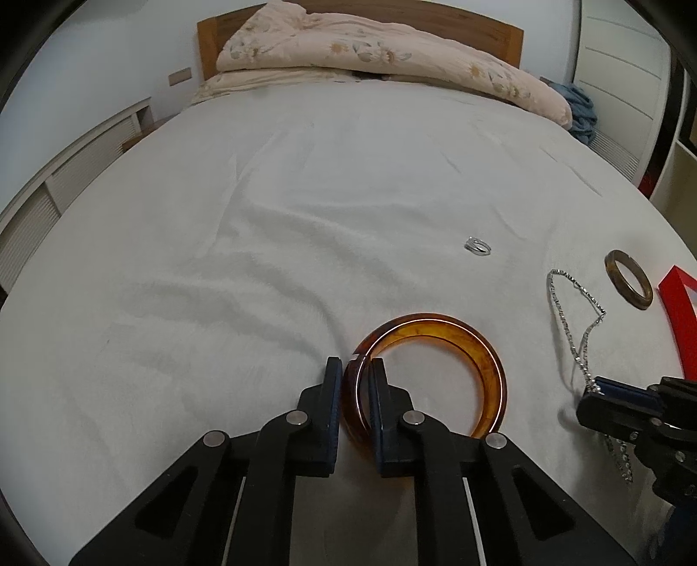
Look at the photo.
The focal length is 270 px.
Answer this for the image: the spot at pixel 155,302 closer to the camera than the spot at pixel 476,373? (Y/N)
N
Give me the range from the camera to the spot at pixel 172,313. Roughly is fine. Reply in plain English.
The distance between the camera and the spot at pixel 172,313 comes out to 141 millimetres.
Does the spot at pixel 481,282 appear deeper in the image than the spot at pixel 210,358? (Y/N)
Y
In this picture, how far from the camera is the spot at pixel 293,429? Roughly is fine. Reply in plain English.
The distance from the camera to the spot at pixel 293,429 is 70 millimetres.
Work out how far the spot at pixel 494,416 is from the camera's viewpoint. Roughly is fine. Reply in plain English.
The spot at pixel 494,416 lies at roughly 100 millimetres from the camera.
